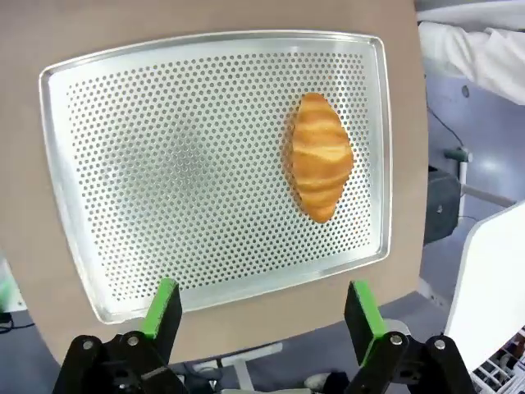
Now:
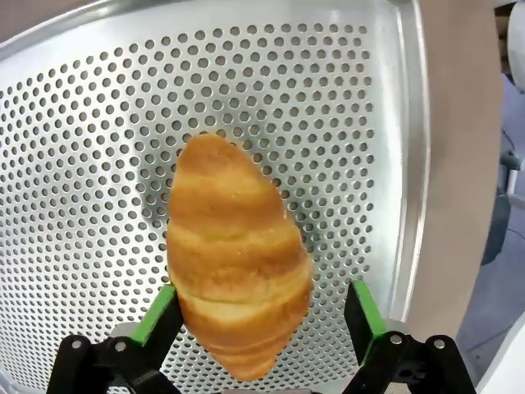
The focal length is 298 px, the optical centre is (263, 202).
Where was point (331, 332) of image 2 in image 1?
[353, 209]
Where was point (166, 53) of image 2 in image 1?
[284, 59]
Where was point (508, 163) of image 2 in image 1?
[456, 157]
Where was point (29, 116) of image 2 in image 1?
[206, 77]
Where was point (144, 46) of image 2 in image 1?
[274, 54]
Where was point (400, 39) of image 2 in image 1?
[375, 60]
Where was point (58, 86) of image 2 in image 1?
[228, 65]
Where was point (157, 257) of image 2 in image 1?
[271, 156]
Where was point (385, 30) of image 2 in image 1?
[369, 56]
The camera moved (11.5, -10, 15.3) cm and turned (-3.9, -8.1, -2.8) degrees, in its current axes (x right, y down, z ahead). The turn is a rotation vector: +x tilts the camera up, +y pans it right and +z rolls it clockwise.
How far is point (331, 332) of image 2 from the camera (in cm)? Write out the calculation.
Same point in image 1: (353, 209)
Lens distortion: too large to triangulate
Depth by eye ≈ 19.1 cm
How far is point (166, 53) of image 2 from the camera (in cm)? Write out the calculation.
Same point in image 1: (284, 59)
Lens distortion: too large to triangulate
Depth by eye ≈ 12.2 cm
